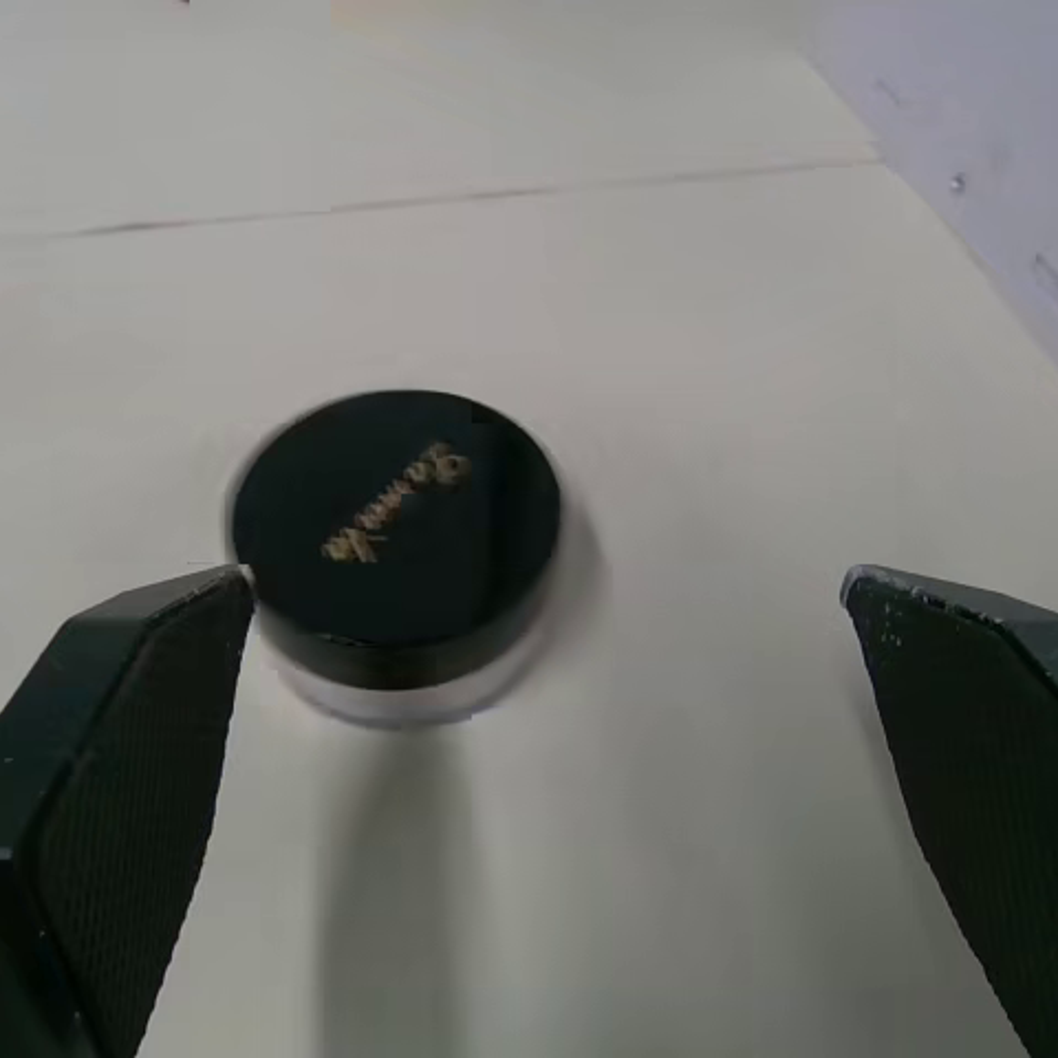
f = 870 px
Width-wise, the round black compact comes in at 0.049 meters.
